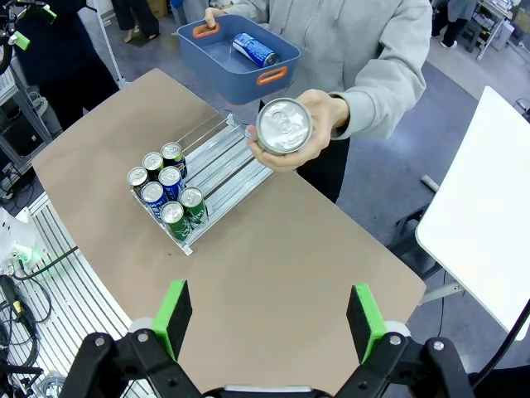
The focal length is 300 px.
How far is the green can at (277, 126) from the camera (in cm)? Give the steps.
True span ≈ 6.9 cm
Opposite edges: (256, 128), (311, 124)
Span in the image = √((311 - 256)² + (128 - 124)²) = 55 px
Depth = focal length · true span / span in the image = 300 · 6.9 / 55 = 37.6 cm
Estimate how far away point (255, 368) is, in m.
0.618
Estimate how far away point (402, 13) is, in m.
0.508
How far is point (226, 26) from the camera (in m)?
0.661
